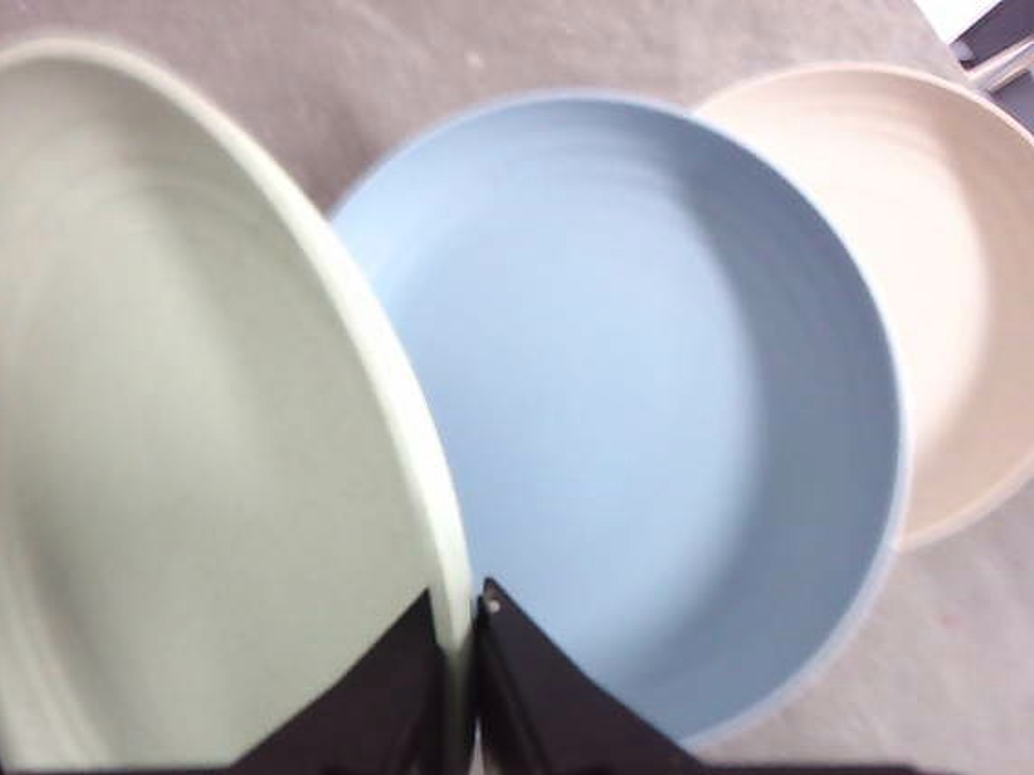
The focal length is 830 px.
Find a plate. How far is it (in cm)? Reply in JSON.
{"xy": [642, 333], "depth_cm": 25.0}
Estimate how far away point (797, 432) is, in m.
0.228
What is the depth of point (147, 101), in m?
0.143
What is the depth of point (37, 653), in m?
0.216
